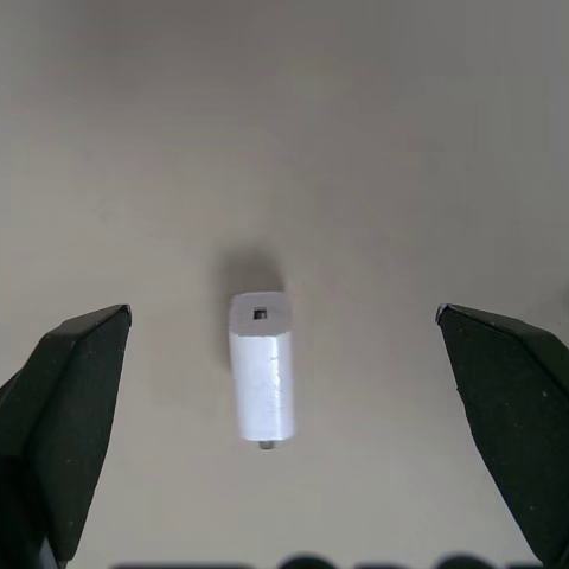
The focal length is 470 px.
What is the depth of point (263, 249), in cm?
18.3
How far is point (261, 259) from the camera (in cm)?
18.5
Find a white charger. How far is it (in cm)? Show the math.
Position in the image: (260, 314)
Endpoints: (232, 371), (291, 369)
Apparent size = √((291 - 232)² + (371 - 369)²) = 59 px
Physical size ≈ 2.1 cm
Depth = focal length × physical size / apparent size = 470 × 2.1 / 59 = 16.7 cm
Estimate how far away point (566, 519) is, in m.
0.064
